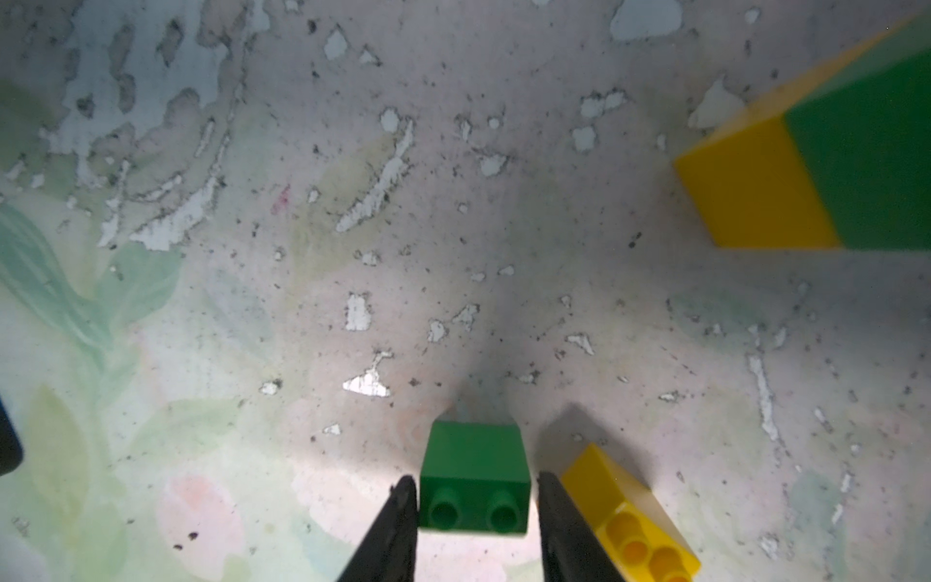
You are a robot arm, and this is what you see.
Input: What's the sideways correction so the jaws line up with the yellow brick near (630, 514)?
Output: Looks like 1.8 inches to the right.
